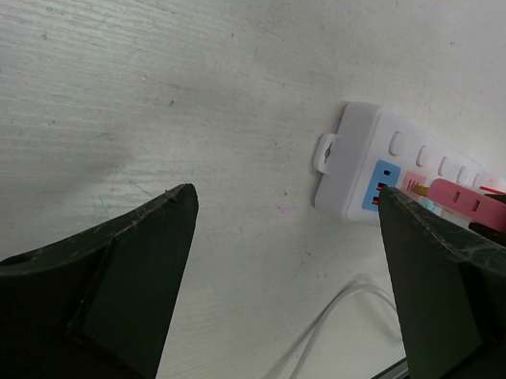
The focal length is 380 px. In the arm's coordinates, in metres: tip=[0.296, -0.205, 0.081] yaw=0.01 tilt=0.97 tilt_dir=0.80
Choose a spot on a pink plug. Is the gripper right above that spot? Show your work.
Pink plug: pixel (470, 203)
Spot straight below the gripper: (202, 163)
Error right in the picture: about 0.133 m
Error up in the picture: about -0.035 m
Picture right, in the arm's axes = (cos(yaw), sin(yaw)) = (cos(0.01), sin(0.01)) = (1.000, 0.010)
Picture up, in the arm's axes = (-sin(yaw), cos(yaw)) = (-0.010, 1.000)
Move = error right * picture right + error up * picture up = 0.133 * (1.000, 0.010) + (-0.035) * (-0.010, 1.000) = (0.133, -0.034) m
New position = tip + move = (0.296, -0.205) + (0.133, -0.034) = (0.429, -0.239) m
Distance to move = sqrt(0.133^2 + (-0.034)^2) = 0.137 m
Lined up (within 0.02 m)? 0.137 >= 0.02, so no
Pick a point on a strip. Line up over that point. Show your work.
Strip: pixel (350, 158)
Spot straight below the gripper: (202, 163)
Error right in the picture: about 0.091 m
Error up in the picture: about -0.011 m
Picture right, in the arm's axes = (cos(yaw), sin(yaw)) = (cos(0.01), sin(0.01)) = (1.000, 0.010)
Picture up, in the arm's axes = (-sin(yaw), cos(yaw)) = (-0.010, 1.000)
Move = error right * picture right + error up * picture up = 0.091 * (1.000, 0.010) + (-0.011) * (-0.010, 1.000) = (0.091, -0.010) m
New position = tip + move = (0.296, -0.205) + (0.091, -0.010) = (0.387, -0.215) m
Distance to move = sqrt(0.091^2 + (-0.010)^2) = 0.092 m
Lined up to begin with (within 0.02 m)? 0.092 >= 0.02, so no
